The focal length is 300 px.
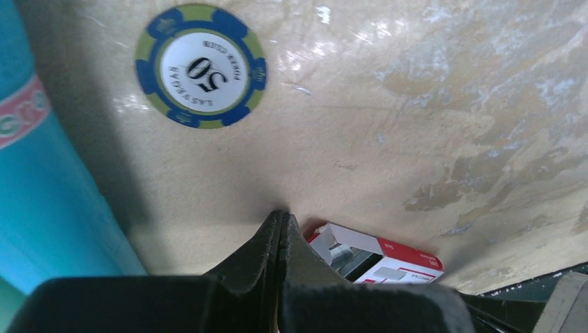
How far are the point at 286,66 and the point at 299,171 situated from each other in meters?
0.049

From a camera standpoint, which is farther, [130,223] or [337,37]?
[130,223]

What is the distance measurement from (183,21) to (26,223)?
0.226 ft

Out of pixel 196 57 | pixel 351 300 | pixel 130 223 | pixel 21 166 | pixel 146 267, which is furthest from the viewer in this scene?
pixel 146 267

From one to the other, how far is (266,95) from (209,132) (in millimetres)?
26

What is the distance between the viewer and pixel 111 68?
0.088m

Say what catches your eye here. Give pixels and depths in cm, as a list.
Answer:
- chip [201, 66]: 9.2 cm
- box [374, 255]: 17.1 cm
- table [417, 104]: 12.3 cm

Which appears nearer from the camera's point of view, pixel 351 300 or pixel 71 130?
pixel 351 300

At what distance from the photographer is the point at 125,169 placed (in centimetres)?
11.2

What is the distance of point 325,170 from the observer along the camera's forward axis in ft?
0.448

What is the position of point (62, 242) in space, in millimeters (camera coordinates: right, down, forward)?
(-71, 22, 88)

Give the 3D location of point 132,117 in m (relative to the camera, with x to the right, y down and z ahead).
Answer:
(-0.056, -0.017, 0.100)

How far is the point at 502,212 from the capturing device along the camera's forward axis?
20.0 cm

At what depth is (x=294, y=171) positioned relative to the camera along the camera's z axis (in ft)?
0.435

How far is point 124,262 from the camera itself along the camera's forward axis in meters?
0.117

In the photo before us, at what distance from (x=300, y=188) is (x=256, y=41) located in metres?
0.070

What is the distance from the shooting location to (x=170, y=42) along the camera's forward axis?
0.280 ft

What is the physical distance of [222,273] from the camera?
74mm
